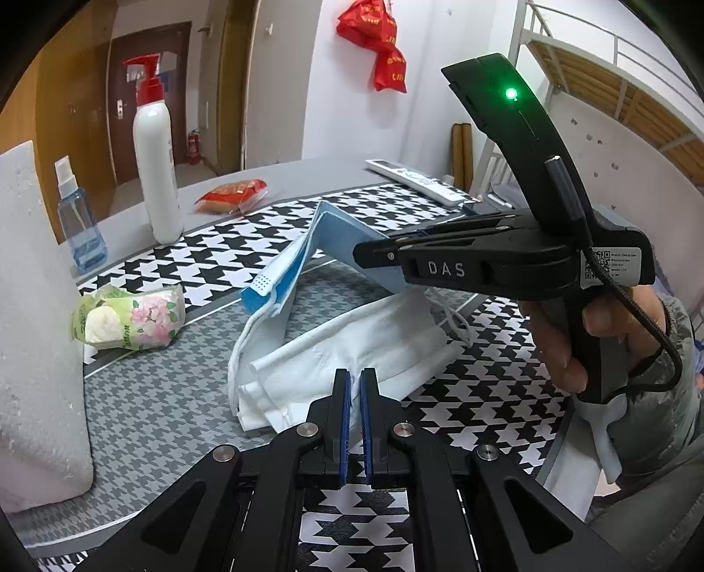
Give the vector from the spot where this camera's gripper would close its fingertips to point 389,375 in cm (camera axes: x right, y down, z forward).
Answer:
(1.9, 0.2, 0.8)

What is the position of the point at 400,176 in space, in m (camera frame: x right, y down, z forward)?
(0.076, -0.213, 0.406)

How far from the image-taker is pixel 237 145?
2.15m

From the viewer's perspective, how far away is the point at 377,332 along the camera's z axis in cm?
14.2

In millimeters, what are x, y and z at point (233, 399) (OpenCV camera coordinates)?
(-60, 47, 120)

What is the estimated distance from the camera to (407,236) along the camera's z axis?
164 mm

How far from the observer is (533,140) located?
69 mm

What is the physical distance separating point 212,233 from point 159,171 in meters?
0.09

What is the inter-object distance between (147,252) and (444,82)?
6.837 ft

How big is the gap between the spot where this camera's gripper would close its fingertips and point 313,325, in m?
0.06

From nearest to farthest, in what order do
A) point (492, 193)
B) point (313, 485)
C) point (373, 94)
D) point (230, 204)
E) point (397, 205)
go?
point (313, 485), point (230, 204), point (397, 205), point (373, 94), point (492, 193)

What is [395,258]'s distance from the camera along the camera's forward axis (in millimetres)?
166

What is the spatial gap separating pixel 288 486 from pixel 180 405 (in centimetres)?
11.2

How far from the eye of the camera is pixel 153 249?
0.721 ft

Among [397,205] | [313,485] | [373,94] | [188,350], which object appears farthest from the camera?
[373,94]

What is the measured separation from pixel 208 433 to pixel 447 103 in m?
2.25

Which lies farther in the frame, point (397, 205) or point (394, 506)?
point (397, 205)

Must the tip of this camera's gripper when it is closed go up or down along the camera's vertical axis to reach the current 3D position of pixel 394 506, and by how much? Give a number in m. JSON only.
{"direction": "down", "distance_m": 0.065}

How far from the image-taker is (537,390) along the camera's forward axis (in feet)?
0.54

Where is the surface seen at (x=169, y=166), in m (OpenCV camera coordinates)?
(-0.171, -0.129, 0.183)

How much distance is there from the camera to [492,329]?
0.672 feet

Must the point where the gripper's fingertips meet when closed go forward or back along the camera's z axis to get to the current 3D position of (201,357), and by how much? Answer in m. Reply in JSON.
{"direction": "forward", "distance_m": 0.020}

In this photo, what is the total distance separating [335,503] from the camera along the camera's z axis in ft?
0.35

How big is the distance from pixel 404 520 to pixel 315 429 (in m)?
0.08

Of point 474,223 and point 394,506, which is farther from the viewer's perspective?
point 474,223

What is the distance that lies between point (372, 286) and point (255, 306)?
0.11 m

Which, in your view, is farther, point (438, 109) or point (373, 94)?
point (438, 109)
